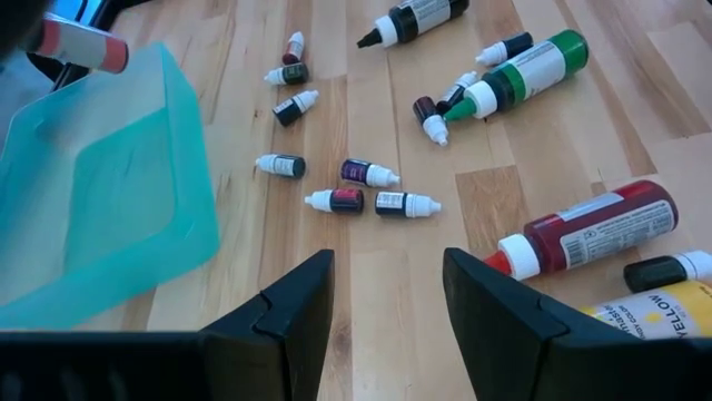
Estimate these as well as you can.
If the yellow bottle at pixel [665, 312] were nudged away from the picture's centre line, which way would it travel, left or right?
=> right
Scanning this photo from top to bottom, which do you reach first, the yellow bottle at pixel [665, 312] or the red bottle at pixel [626, 216]?
=> the red bottle
Turn the image a quarter turn anticlockwise: which of the red bottle at pixel [626, 216] or the yellow bottle at pixel [665, 312] is then nearer the left-hand edge?
=> the red bottle
